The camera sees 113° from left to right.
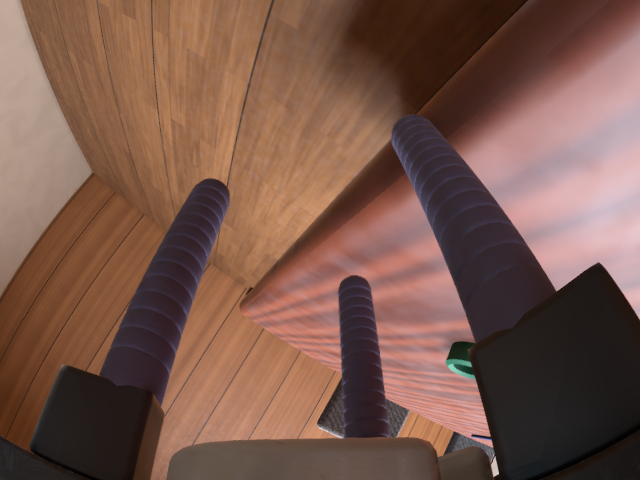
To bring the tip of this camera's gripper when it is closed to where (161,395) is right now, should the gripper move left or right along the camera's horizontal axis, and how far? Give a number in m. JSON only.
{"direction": "left", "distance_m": 0.039}

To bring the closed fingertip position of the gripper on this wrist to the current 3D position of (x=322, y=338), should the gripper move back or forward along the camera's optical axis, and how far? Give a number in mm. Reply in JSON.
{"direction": "forward", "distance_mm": 394}

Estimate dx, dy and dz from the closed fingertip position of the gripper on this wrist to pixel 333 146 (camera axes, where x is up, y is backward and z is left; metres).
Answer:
(0.371, -1.161, -0.054)

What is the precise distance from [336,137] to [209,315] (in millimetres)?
3480

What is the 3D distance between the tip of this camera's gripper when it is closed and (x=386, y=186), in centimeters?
4.1

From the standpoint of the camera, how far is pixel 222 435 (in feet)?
11.800

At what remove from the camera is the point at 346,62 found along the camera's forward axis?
3.074ft

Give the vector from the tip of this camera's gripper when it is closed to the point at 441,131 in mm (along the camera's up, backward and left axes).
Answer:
(29, 19, -47)

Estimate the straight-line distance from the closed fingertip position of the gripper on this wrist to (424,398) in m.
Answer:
0.593

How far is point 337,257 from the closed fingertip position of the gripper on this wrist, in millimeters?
113

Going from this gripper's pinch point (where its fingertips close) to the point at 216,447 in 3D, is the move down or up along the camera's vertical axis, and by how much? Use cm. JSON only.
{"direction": "down", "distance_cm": 4.5}

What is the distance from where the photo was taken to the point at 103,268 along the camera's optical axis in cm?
369.7

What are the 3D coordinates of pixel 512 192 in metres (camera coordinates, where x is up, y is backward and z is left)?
(0.020, -0.117, -0.080)

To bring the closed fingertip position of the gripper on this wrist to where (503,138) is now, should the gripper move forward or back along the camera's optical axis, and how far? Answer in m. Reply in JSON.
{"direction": "back", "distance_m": 0.039}

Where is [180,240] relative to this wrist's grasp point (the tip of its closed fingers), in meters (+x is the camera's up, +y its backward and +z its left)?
(-0.015, 0.047, 0.045)

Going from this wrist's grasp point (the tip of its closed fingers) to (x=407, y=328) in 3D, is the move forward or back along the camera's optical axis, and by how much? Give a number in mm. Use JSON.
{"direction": "forward", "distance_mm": 160}

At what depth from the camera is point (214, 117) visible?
1523mm

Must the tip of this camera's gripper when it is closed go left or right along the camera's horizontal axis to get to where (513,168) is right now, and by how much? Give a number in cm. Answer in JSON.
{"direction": "right", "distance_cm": 7.3}

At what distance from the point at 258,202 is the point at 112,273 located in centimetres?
299.5

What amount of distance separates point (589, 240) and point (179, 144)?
86.73 inches
